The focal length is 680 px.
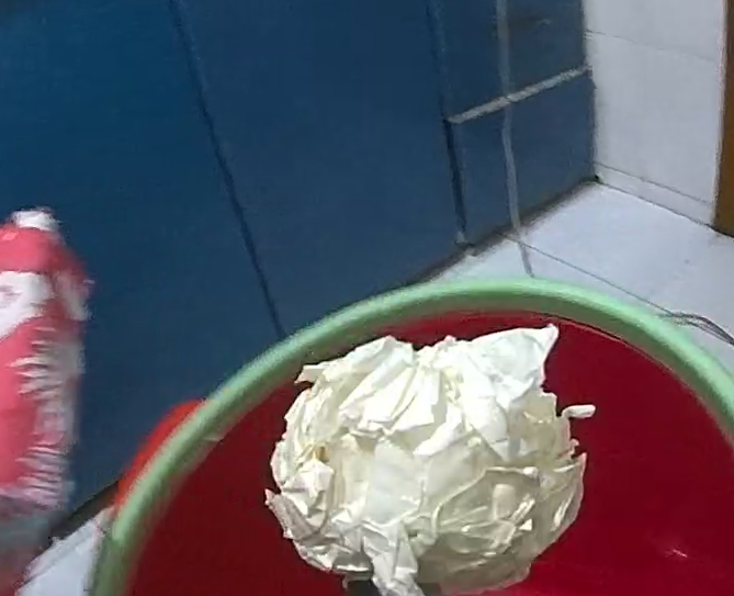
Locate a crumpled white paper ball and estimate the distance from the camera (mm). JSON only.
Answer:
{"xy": [433, 461], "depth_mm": 103}

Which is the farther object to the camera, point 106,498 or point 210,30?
point 106,498

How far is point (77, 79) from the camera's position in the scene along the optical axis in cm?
69.3

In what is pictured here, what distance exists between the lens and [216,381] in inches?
38.26

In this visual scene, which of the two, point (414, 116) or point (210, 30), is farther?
point (414, 116)

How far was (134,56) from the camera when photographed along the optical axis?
0.726 meters

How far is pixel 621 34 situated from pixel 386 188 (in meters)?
0.565

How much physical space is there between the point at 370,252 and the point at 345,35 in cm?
35.0

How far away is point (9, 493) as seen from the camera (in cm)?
21.5

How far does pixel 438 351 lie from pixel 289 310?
35.75 inches

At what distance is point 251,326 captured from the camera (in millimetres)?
980

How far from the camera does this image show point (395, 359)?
0.372 ft

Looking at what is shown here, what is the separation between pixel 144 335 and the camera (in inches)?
34.25

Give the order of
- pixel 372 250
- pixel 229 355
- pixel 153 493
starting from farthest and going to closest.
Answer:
pixel 372 250
pixel 229 355
pixel 153 493

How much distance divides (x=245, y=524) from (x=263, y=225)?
26.72 inches

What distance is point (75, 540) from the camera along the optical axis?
2.763ft

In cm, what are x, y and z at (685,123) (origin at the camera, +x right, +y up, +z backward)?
(58.3, 35.0, -114.0)

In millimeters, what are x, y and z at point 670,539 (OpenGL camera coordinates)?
(137, -104, -265)
